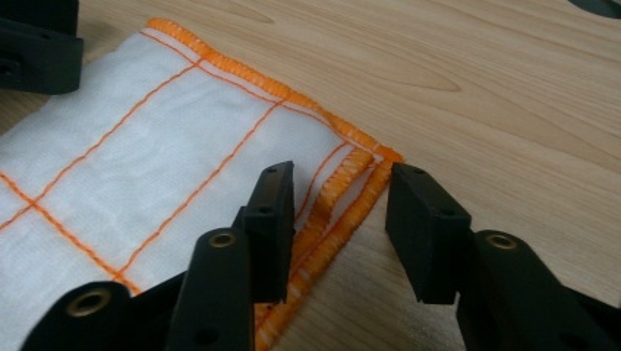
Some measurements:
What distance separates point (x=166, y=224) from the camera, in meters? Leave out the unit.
0.11

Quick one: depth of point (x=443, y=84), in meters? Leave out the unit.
0.14

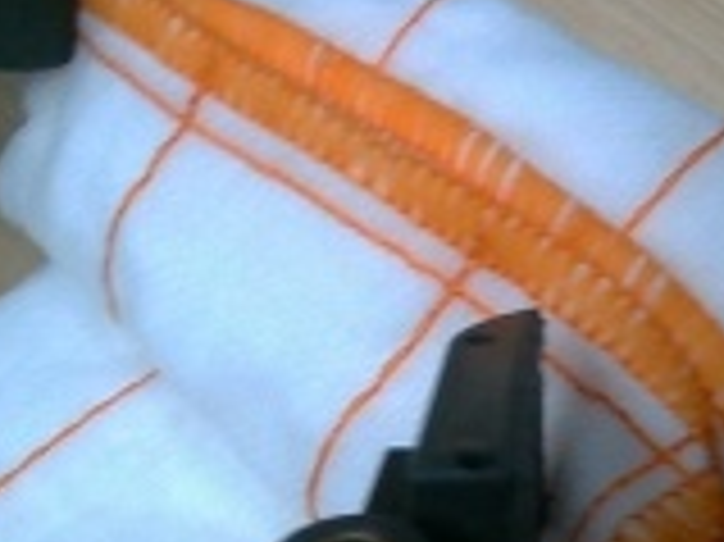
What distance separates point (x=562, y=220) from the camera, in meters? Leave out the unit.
0.11

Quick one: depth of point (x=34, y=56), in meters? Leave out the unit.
0.16

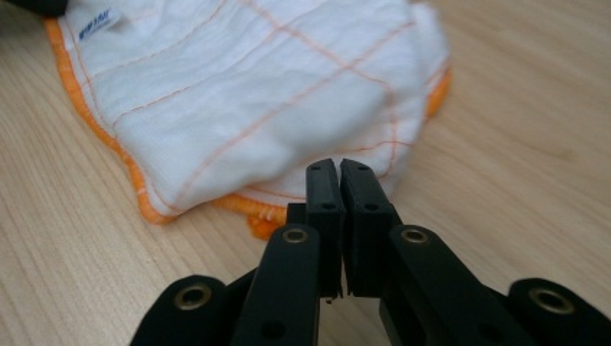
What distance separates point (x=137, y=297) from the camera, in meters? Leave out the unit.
0.11

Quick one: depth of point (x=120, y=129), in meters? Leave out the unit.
0.14

